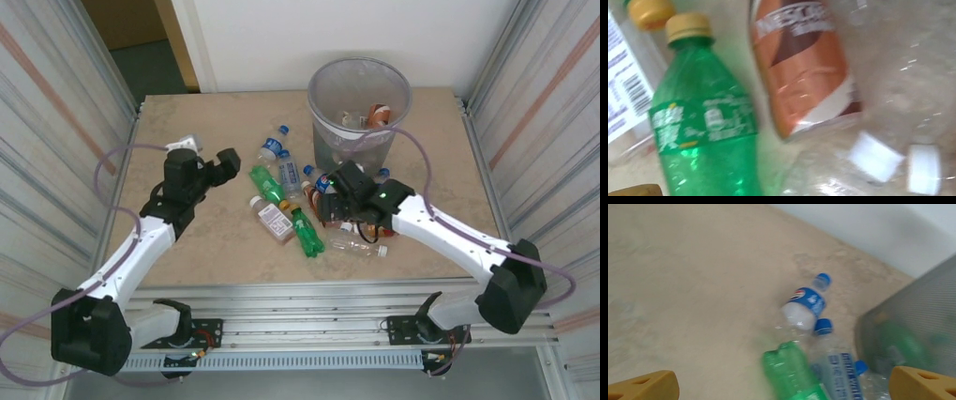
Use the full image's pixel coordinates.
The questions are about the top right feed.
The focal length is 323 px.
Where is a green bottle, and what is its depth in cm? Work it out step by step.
Pixel: (708, 159)
Endpoints: (655, 142), (756, 120)
Size in pixels = √((756 − 655)² + (142 − 120)²) = 103 px
Actual size ≈ 6.7 cm
Depth = focal length × actual size ÷ size in pixels = 323 × 6.7 ÷ 103 = 21.0 cm
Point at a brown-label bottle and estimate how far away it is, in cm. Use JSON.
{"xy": [803, 62], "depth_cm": 18.6}
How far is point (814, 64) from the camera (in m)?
0.19
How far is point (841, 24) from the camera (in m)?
0.21
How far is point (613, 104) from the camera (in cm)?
22.2
